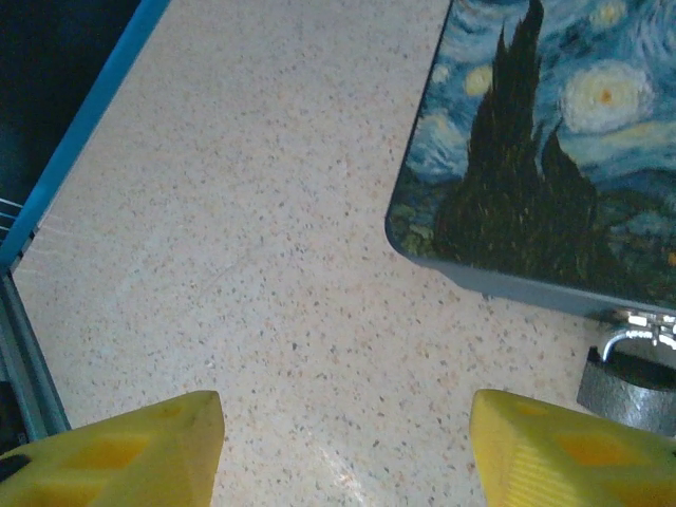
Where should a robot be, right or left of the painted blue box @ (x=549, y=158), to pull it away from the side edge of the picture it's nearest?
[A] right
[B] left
B
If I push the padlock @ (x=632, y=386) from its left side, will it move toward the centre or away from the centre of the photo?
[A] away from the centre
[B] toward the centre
A
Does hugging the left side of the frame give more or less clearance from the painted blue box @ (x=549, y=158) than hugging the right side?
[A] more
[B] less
A
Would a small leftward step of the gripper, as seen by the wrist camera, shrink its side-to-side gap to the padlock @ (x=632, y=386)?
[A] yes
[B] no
B
